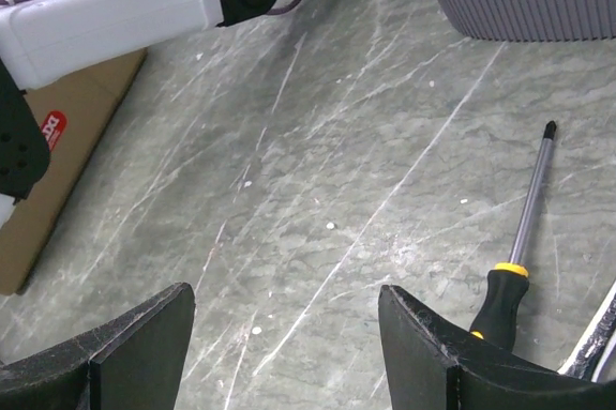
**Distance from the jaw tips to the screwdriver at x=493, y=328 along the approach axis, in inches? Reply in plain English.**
It's 1.3 inches.

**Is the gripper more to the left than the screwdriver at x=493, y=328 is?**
Yes

